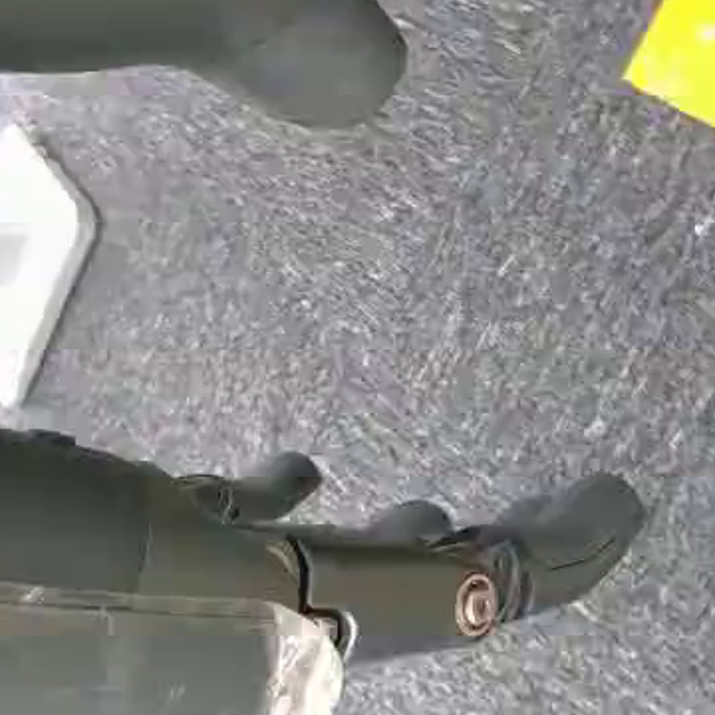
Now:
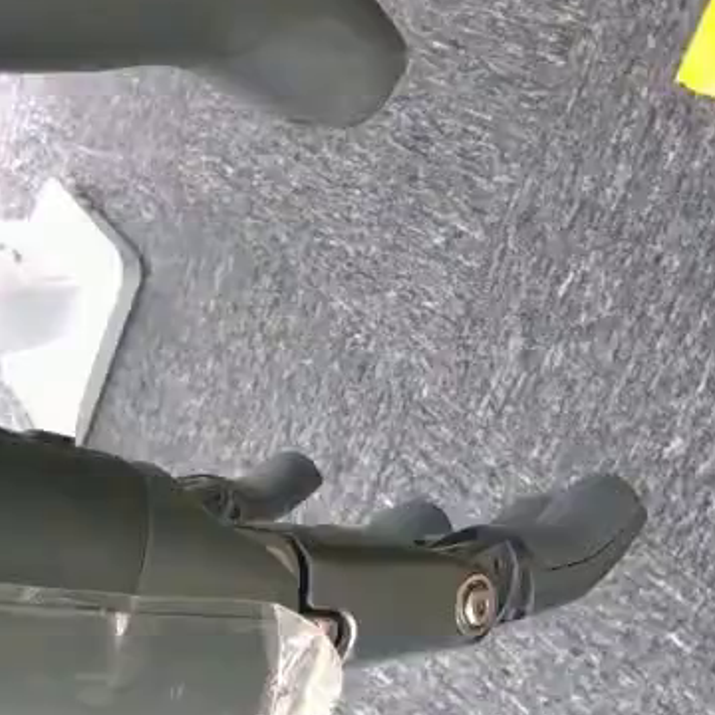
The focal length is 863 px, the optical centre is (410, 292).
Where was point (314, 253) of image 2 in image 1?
[268, 218]
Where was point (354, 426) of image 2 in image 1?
[295, 389]
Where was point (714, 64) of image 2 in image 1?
[659, 65]
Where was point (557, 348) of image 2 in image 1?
[493, 327]
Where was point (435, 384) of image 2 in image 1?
[376, 354]
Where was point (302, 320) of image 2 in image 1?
[252, 283]
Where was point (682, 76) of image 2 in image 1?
[629, 74]
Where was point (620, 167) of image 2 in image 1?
[565, 158]
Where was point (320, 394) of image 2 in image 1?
[264, 356]
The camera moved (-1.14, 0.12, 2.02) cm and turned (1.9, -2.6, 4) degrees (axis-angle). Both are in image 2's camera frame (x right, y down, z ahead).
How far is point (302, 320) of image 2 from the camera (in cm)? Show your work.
Same point in image 1: (252, 283)
Lens distortion: small
Without the rotation = (252, 283) rotated by (-1.9, 2.6, -4) degrees = (293, 321)
Disparity in x = 293 - 302 = -9 px, too small to triangulate
Estimated depth ~ 72.3 cm
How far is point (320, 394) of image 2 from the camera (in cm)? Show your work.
Same point in image 1: (264, 356)
Lens distortion: small
Without the rotation = (264, 356) rotated by (-1.9, 2.6, -4) degrees = (309, 393)
Disparity in x = 309 - 320 = -11 px
Pixels from centre = 309 - 410 = -101 px
Depth = (focal length * move right - pixels from centre * move ahead) / disparity = (863 * (-1.14) - (-101) * 2.02) / (-11) = (-983.82 - (-204.02)) / (-11) = -779.8 / (-11) = 70.9 cm
